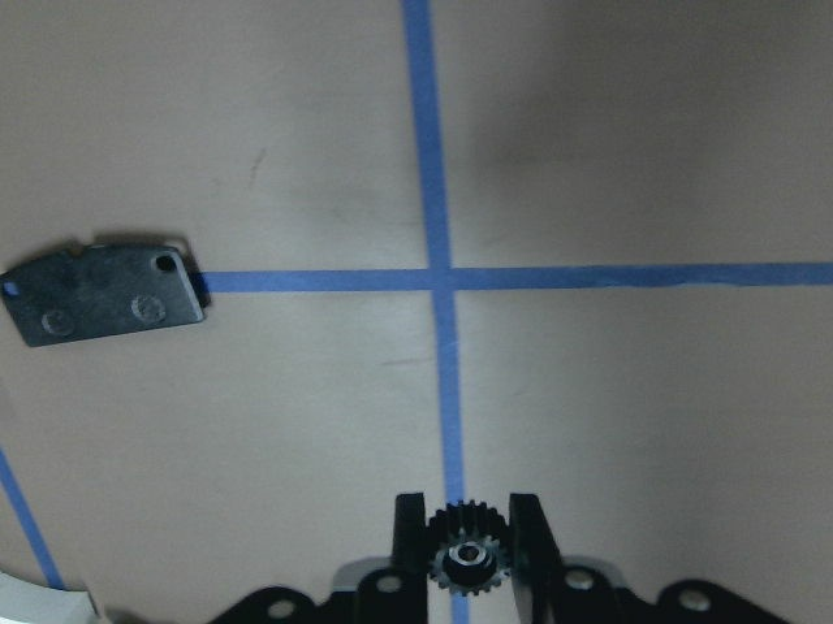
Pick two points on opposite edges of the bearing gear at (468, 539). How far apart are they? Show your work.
Real size ≈ 2.1 cm
Endpoints: (467, 503), (470, 591)
Size in the image = √((470 − 467)² + (591 − 503)²) = 88 px
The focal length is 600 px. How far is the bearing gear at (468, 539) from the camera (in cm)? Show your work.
Distance = focal length × real size / size in the image = 600 × 2.1 / 88 = 14.3 cm
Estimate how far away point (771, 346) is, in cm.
26.1
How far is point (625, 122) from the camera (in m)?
0.224
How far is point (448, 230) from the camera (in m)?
0.247
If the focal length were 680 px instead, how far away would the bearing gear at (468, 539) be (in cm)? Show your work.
Distance = focal length × real size / size in the image = 680 × 2.1 / 88 = 16.2 cm
